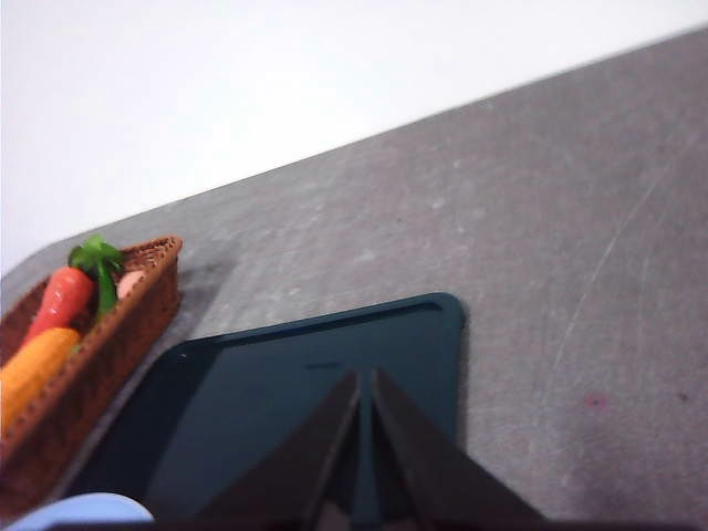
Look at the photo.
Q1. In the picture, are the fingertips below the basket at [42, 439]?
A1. no

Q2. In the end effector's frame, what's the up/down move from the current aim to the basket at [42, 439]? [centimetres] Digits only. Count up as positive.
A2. -15.9

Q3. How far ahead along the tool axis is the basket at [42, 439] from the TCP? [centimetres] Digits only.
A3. 16.6

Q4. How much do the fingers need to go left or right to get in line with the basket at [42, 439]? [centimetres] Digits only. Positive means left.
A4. 21.5

